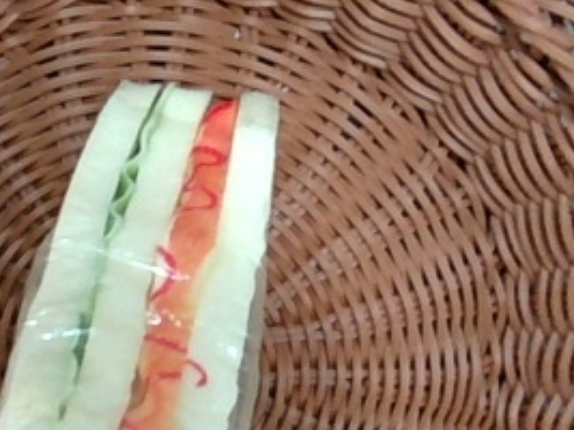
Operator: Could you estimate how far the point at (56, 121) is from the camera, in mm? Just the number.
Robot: 246
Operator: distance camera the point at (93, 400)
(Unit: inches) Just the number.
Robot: 6.6
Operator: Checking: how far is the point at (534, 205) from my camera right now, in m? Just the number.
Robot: 0.252
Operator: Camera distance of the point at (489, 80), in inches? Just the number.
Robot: 9.3
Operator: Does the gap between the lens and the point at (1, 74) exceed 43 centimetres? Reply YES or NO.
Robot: NO
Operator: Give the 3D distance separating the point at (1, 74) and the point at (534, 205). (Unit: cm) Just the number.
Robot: 15.8
